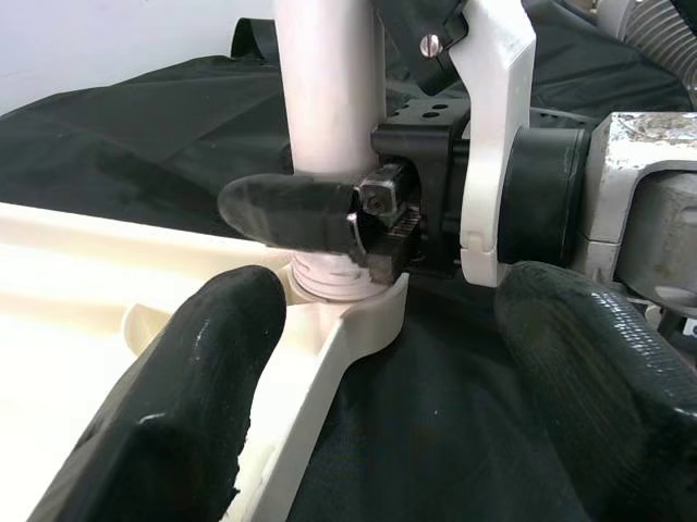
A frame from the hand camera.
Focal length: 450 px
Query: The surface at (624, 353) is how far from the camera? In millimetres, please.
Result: 62 millimetres
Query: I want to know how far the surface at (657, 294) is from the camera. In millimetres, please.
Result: 115 millimetres
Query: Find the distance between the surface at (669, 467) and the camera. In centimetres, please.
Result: 5.6 centimetres
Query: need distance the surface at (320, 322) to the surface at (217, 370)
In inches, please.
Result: 4.4 inches
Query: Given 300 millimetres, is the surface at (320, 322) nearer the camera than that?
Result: yes
